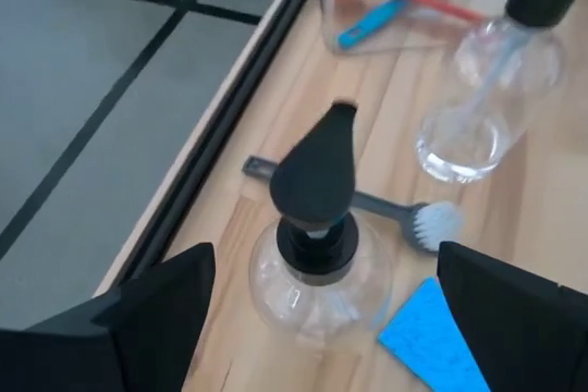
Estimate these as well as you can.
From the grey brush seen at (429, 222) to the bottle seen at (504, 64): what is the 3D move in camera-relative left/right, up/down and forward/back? right 2.6 centimetres / up 10.0 centimetres / back 5.5 centimetres
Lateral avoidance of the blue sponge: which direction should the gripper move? left
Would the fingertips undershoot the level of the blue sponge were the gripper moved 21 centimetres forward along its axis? no
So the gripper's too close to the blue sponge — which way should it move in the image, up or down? up
